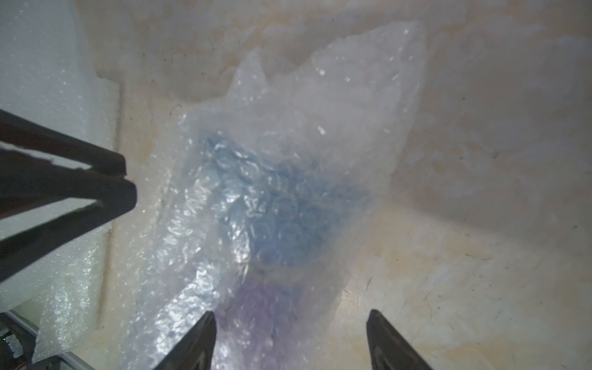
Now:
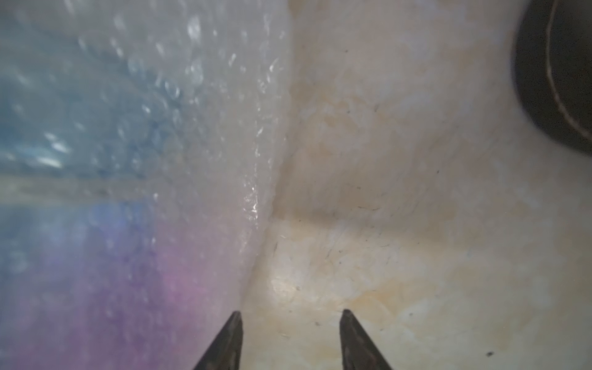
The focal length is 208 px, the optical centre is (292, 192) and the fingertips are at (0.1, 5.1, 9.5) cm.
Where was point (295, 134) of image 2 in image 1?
[400, 178]
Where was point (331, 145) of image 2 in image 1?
[439, 189]
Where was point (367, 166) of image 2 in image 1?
[479, 213]
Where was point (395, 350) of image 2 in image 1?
out of view
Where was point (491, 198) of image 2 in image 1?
out of view
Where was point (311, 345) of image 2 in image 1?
out of view
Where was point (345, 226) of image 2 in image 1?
[448, 271]
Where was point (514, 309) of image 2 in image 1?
out of view
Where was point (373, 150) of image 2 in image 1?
[488, 197]
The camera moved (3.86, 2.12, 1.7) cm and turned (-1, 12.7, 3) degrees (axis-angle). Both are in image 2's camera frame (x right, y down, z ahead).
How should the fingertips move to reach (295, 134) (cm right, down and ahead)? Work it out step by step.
In image 1: (400, 178)
Lens distortion: small
Corrected for the turn = (400, 178) rotated by (1, -12.7, -3) degrees = (346, 172)
Parallax in x = 346 - 295 = 51 px
Pixels from centre = 346 - 292 = 54 px
Depth = (focal length * move right - pixels from centre * move ahead) / parallax = (208 * 3.86 - 54 * 1.7) / 51 = (802.88 - 91.8) / 51 = 711.08 / 51 = 13.9 cm
Right of the camera ≈ 0.2 cm
Down from the camera ≈ -3.6 cm
Offset = (right, down, depth) - fingertips = (0.2, -3.6, 13.9) - (0.1, 5.1, 9.5) = (0.1, -8.7, 4.4) cm
Is that point where the fingertips would close? no
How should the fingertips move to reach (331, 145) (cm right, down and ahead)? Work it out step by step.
In image 1: (439, 189)
Lens distortion: small
Corrected for the turn = (439, 189) rotated by (1, -12.7, -3) degrees = (378, 180)
Parallax in x = 378 - 331 = 47 px
Pixels from centre = 378 - 292 = 86 px
Depth = (focal length * move right - pixels from centre * move ahead) / parallax = (208 * 3.86 - 86 * 1.7) / 47 = (802.88 - 146.2) / 47 = 656.68 / 47 = 14.0 cm
Right of the camera ≈ 2.6 cm
Down from the camera ≈ -3.0 cm
Offset = (right, down, depth) - fingertips = (2.6, -3.0, 14.0) - (0.1, 5.1, 9.5) = (2.5, -8.1, 4.5) cm
Is that point where the fingertips would close? no
